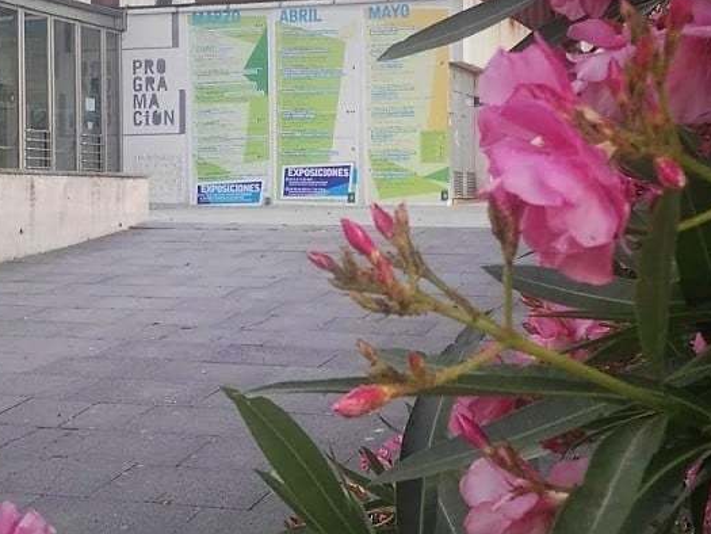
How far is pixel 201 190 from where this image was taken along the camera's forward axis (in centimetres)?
2042

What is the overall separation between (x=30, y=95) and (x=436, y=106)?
19.7 feet

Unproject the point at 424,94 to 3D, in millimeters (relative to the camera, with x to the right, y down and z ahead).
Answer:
(1001, -2532, 19493)

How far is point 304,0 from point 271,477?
19443 mm

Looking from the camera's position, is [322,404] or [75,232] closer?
[322,404]

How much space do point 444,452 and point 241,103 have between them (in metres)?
19.7

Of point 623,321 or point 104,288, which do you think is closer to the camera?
point 623,321

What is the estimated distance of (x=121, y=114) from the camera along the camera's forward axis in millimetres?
20021

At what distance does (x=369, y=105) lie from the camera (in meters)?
19.8

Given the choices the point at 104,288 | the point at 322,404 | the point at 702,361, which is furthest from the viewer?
the point at 104,288

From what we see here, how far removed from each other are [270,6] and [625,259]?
19656mm

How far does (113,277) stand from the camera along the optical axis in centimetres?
1156

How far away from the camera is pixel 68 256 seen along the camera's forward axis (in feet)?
42.7

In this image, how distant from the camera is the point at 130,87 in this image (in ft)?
65.4

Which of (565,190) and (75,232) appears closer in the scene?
(565,190)

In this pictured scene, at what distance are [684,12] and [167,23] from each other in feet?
65.3

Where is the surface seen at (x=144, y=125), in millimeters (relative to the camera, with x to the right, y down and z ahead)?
(-3263, -2194, 20152)

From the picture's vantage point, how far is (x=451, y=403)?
0.91 meters

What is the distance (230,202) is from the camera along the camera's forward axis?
20.3 m

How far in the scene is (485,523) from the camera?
2.47ft

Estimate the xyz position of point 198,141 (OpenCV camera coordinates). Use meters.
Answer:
(-2.43, -1.95, 20.29)

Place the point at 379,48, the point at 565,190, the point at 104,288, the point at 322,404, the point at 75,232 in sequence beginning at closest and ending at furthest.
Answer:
1. the point at 565,190
2. the point at 322,404
3. the point at 104,288
4. the point at 75,232
5. the point at 379,48

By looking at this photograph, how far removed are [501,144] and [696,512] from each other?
456 mm
